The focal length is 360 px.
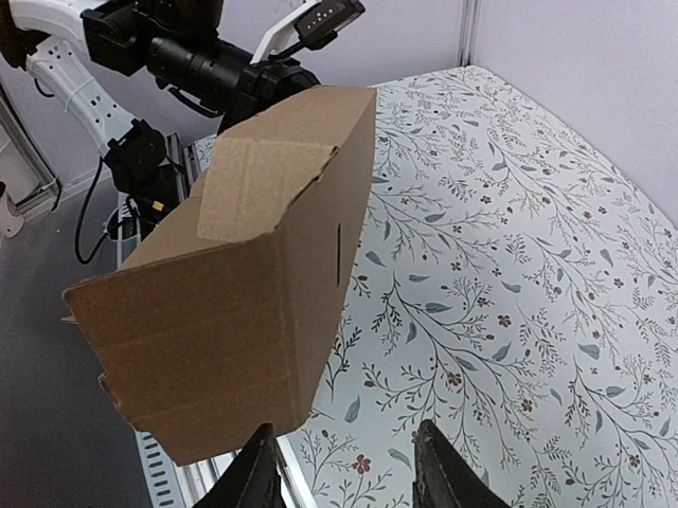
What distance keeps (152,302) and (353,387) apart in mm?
326

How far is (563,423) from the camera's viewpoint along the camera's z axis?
0.31m

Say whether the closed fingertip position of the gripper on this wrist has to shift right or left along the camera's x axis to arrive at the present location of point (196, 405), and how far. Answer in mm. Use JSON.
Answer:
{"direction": "left", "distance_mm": 41}

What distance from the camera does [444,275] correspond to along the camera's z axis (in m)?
0.44

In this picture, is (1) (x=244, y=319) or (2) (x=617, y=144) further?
(2) (x=617, y=144)

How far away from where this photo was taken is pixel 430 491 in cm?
7.6

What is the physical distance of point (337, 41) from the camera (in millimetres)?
671

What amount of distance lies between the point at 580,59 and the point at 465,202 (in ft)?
1.34

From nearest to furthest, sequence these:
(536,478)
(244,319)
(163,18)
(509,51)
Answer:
(244,319) → (163,18) → (536,478) → (509,51)

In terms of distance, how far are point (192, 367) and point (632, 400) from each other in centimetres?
47.1

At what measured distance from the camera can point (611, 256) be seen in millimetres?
429

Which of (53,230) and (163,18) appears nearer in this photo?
(163,18)

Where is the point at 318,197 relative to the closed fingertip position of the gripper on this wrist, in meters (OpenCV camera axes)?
(-0.008, -0.070, 0.022)

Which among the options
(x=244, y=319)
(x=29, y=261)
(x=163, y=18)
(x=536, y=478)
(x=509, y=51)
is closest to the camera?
(x=244, y=319)

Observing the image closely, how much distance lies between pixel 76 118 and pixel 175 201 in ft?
0.68

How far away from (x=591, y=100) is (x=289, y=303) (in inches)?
29.23

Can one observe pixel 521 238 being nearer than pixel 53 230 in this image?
Yes

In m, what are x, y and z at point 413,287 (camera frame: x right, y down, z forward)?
(0.088, 0.043, 0.430)

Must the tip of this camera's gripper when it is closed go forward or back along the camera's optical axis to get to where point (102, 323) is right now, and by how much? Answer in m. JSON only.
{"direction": "back", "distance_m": 0.028}

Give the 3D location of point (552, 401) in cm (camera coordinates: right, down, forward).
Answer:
(23.3, 16.5, 32.7)

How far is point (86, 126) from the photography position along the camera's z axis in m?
0.39

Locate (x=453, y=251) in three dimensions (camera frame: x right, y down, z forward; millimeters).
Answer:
(148, 0, 457)

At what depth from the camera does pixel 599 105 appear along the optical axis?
531mm

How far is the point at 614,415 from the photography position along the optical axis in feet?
0.99

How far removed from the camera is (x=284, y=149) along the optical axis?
0.12 meters

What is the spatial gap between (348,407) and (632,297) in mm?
413

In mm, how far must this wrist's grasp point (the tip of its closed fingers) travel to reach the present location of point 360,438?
272
